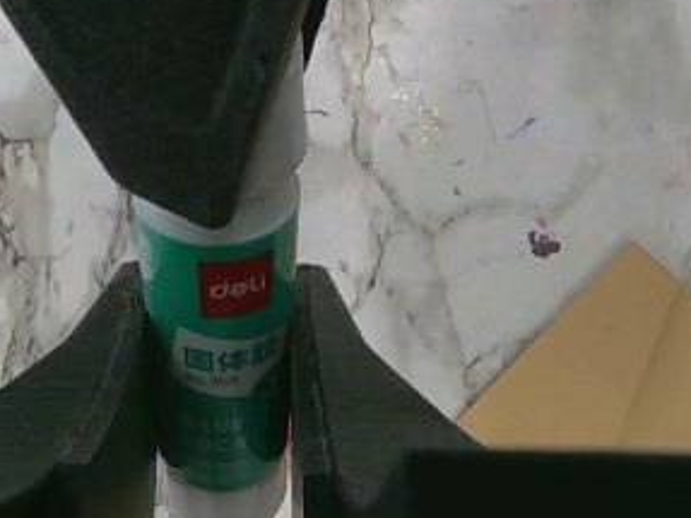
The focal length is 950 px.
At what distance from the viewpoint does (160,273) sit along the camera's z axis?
10.8cm

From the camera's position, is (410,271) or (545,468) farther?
(410,271)

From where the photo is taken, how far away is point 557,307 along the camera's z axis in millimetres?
288

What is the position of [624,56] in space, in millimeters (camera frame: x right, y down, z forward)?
(85, -62, 290)

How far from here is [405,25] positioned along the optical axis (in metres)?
0.300

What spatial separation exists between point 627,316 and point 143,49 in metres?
0.227

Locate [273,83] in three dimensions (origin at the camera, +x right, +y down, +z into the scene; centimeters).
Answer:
(-0.6, -1.6, 8.3)

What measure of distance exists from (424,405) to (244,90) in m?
0.034

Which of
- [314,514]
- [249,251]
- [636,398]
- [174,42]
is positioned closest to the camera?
[314,514]

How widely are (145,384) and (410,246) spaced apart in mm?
205

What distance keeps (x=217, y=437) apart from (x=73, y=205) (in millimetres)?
207

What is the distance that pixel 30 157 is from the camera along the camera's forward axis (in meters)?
0.315

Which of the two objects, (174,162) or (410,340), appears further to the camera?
(410,340)

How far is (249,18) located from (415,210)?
222mm

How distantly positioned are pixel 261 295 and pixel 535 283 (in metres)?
0.191

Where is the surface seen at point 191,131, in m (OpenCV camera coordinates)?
(-0.014, -0.012, 0.085)

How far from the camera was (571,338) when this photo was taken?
0.928 feet

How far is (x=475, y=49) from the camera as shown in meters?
0.297

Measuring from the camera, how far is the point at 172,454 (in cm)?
8.3

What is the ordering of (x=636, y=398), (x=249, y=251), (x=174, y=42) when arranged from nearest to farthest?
(x=174, y=42) < (x=249, y=251) < (x=636, y=398)

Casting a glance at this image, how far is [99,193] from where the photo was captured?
1.019 ft

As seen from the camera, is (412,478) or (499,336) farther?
(499,336)

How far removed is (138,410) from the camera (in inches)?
3.48
